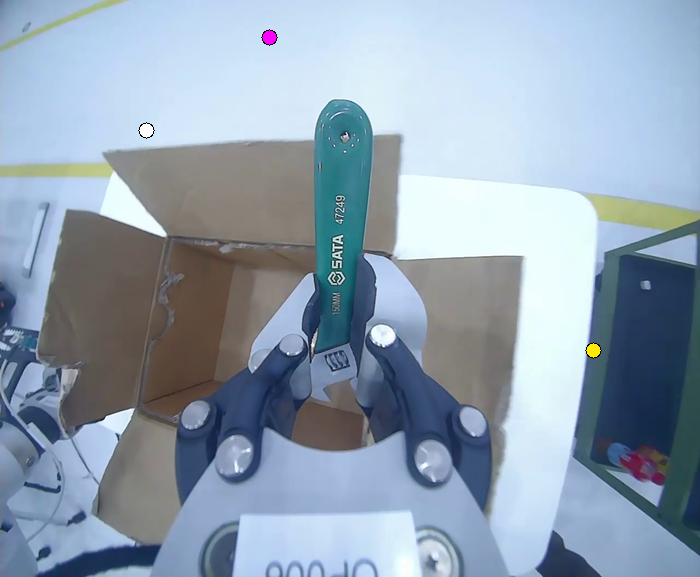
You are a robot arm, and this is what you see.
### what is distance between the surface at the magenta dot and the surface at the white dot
83.9 centimeters

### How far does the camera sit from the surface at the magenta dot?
130.1 centimeters

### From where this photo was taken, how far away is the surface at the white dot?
139.0 centimeters

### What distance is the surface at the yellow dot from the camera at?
76.2 centimeters

